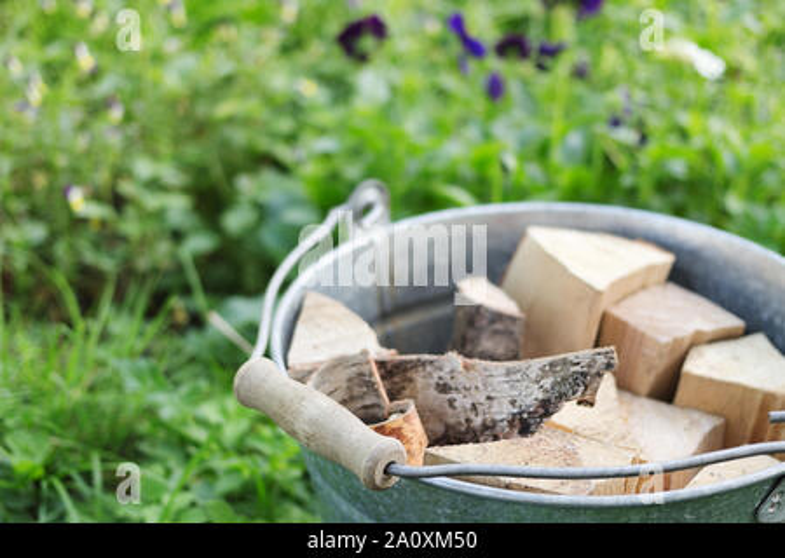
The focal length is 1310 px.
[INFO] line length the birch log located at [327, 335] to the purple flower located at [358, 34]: 0.47 m
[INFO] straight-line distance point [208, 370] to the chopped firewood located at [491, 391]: 0.39 m
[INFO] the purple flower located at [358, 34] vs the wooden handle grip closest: the wooden handle grip
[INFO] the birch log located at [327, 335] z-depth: 0.78 m
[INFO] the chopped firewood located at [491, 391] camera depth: 0.73 m
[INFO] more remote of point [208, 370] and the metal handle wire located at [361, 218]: point [208, 370]
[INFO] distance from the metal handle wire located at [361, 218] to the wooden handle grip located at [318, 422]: 0.24 m
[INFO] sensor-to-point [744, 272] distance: 0.82 m
